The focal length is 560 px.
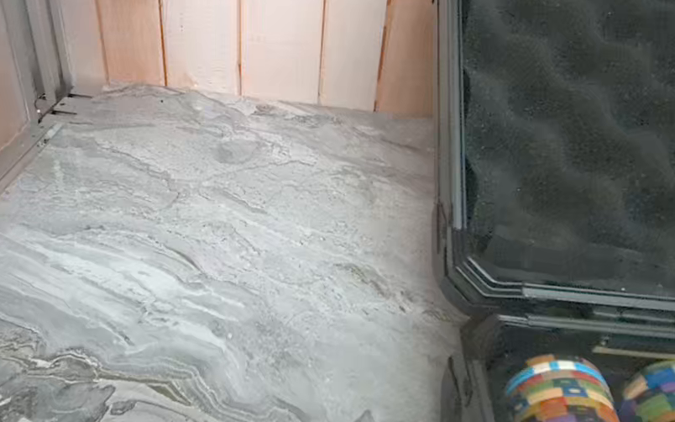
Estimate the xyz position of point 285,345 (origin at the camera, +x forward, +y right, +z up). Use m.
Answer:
(0.266, -0.026, -0.059)

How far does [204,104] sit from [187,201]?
120 millimetres

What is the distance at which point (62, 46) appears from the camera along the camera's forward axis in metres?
0.43

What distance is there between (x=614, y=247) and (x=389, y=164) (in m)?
0.17

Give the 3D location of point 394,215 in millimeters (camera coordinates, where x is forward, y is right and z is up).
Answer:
(349, 33, -3)

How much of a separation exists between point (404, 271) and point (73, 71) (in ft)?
1.04

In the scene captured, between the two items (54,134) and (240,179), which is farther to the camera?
(54,134)

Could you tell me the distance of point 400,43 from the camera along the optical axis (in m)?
0.44

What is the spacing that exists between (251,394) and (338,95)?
0.28 m

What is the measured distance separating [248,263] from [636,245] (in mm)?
186

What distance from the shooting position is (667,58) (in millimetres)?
300

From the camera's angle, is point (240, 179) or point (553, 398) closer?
point (553, 398)

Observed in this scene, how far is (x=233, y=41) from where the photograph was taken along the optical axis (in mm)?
440

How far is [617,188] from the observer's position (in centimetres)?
26.9

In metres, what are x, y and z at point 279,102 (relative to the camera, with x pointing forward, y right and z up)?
(0.451, -0.048, 0.081)

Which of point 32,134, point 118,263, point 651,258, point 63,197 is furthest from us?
point 32,134

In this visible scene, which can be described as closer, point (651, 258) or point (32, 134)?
point (651, 258)

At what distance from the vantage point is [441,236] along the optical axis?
261 millimetres

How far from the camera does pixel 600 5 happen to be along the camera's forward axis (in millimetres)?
307

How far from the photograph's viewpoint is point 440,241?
259 millimetres

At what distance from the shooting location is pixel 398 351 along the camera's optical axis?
10.59 inches

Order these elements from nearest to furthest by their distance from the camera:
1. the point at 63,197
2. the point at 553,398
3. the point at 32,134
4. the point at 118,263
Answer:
the point at 553,398 → the point at 118,263 → the point at 63,197 → the point at 32,134

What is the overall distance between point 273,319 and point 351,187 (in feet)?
0.39
